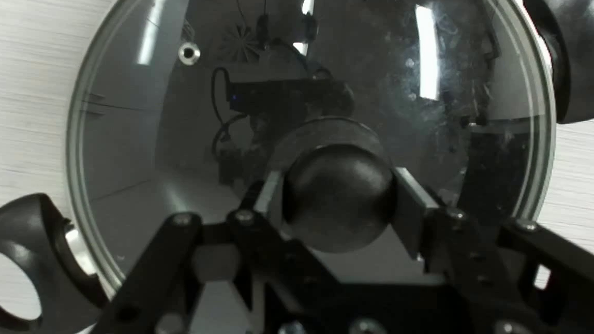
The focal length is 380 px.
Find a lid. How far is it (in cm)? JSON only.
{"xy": [376, 21], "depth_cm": 20.2}
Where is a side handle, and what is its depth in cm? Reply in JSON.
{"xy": [558, 0], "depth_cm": 18.3}
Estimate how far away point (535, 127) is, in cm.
19.3
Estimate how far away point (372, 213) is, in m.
0.152
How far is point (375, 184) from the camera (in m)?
0.151
